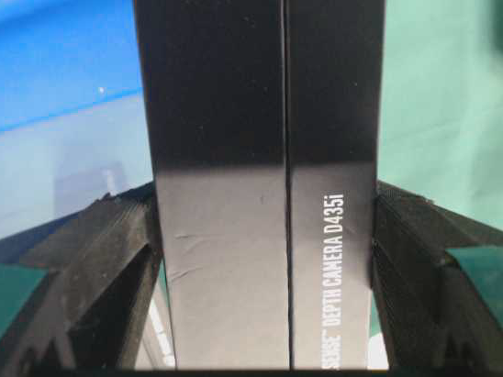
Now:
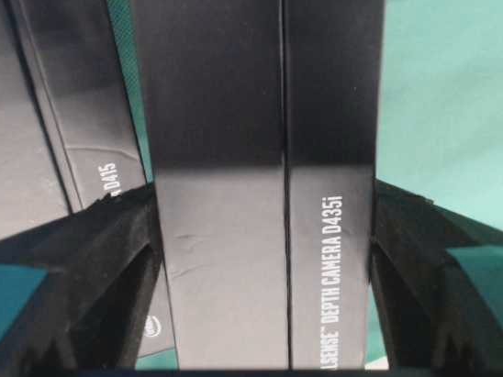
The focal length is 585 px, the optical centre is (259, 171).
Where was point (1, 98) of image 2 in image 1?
hidden
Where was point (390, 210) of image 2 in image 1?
on the gripper
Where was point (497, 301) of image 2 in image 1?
on the gripper
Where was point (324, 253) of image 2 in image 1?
moved
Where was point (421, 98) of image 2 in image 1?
hidden
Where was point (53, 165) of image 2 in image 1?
hidden
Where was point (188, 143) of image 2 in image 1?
moved
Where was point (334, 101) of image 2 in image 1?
moved
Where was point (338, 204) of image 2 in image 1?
moved
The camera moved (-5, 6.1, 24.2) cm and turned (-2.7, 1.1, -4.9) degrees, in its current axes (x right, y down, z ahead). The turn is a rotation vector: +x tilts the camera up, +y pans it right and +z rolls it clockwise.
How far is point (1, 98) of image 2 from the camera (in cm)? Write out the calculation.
In image 1: hidden, so can't triangulate
Depth by eye ≈ 15.2 cm
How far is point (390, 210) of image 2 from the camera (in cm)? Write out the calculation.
In image 1: it moves with the camera, so can't triangulate
Depth by eye ≈ 13.5 cm
